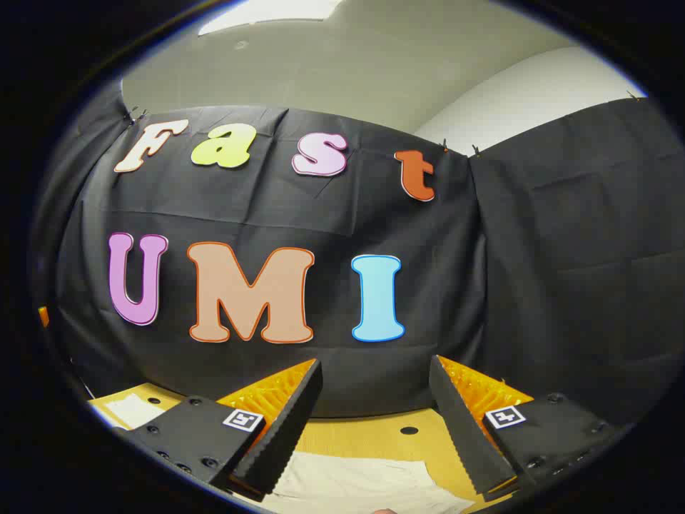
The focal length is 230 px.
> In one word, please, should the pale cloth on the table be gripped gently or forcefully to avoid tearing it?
Gently
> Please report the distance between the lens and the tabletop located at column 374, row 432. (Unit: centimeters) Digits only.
50.4
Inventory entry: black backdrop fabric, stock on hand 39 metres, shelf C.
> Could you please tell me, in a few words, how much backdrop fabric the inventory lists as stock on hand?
39 metres
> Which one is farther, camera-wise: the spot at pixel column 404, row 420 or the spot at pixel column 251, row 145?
spot at pixel column 251, row 145
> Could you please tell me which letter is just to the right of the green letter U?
The U is purple; M is next.
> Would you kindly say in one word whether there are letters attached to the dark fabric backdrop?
Yes
